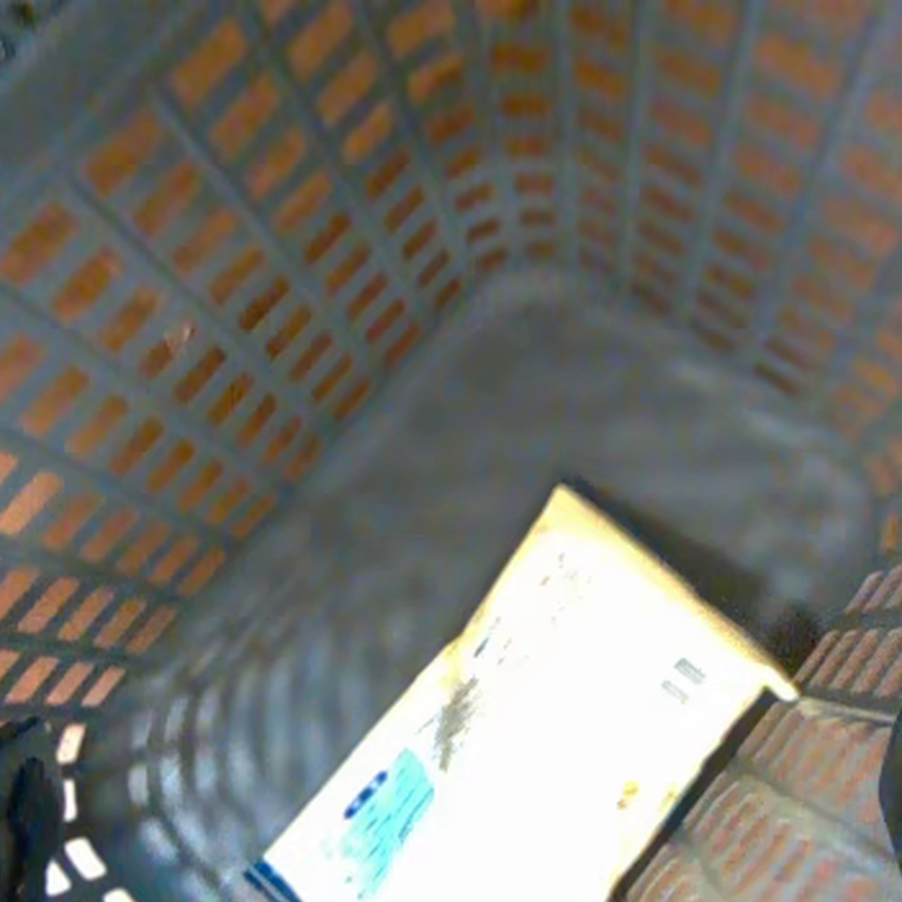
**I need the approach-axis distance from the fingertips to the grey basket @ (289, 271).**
248 mm or so.

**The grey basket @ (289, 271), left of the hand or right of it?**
left

